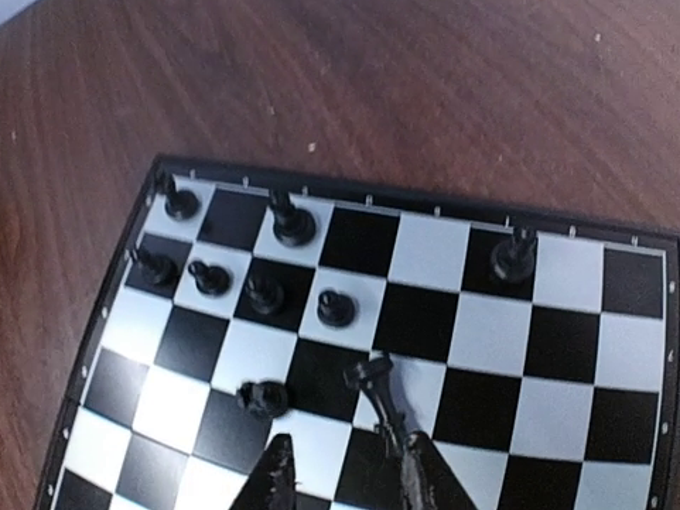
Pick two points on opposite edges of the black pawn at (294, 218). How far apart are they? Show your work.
Physical span ~ 1.8 cm
Endpoints: (274, 218), (313, 218)
Span in the image = 313 - 274 = 39 px
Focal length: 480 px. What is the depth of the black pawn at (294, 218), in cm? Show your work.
Depth = focal length * physical span / span in the image = 480 * 1.8 / 39 = 22.2 cm
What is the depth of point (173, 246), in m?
0.227
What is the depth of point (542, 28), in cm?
28.3
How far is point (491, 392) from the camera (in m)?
0.174
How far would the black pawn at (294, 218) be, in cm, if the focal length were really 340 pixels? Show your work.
Depth = focal length * physical span / span in the image = 340 * 1.8 / 39 = 15.7 cm
